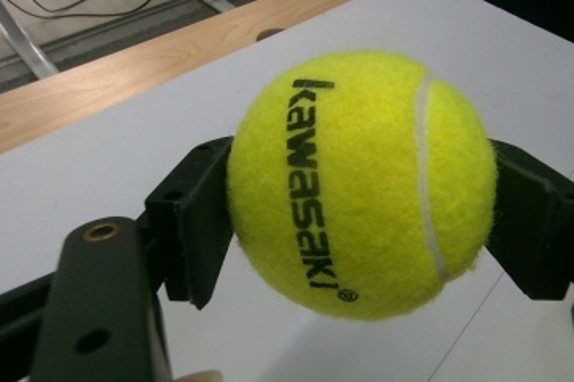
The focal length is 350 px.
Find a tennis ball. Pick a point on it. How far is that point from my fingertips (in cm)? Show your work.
Where the fingertips would meet: pixel (345, 176), depth ≈ 10.8 cm
Tennis ball: pixel (361, 175), depth ≈ 7.1 cm
Ahead = object depth − fingertip depth = 7.1 − 10.8 = -3.7 cm
Right of the fingertips ≈ 0.2 cm
Down from the fingertips ≈ 0.2 cm
Distance = √(ahead² + right² + down²) = √((-3.7)² + 0.2² + 0.2²) = 3.7 cm
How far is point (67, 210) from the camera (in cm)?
22.1
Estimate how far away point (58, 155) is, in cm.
24.7
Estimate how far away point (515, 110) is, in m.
0.325
